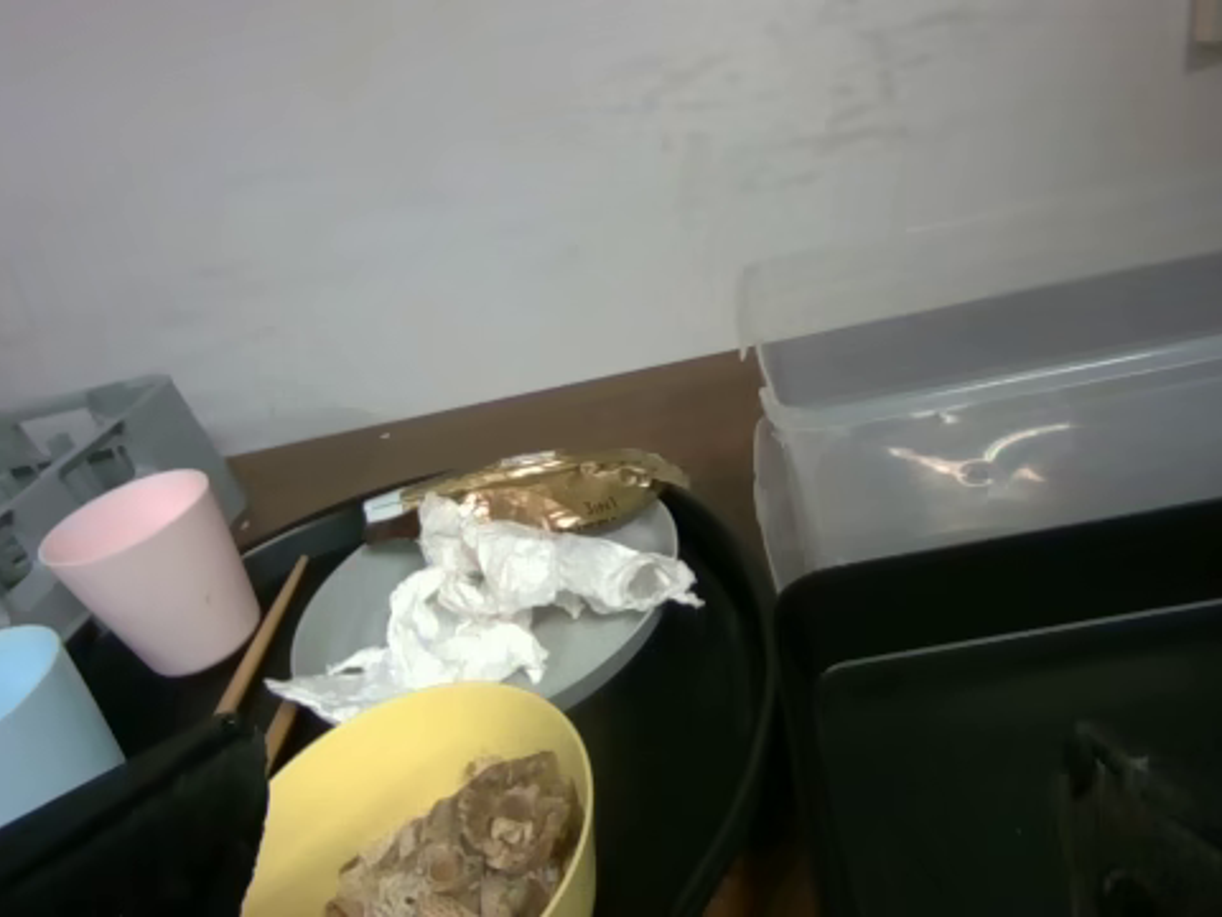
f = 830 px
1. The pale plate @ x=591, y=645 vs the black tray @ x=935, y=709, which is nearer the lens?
The black tray.
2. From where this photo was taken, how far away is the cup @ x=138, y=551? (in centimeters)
37.2 centimeters.
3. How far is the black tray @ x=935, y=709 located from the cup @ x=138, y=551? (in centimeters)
34.7 centimeters.
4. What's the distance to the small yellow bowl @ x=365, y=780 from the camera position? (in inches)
11.3 inches.
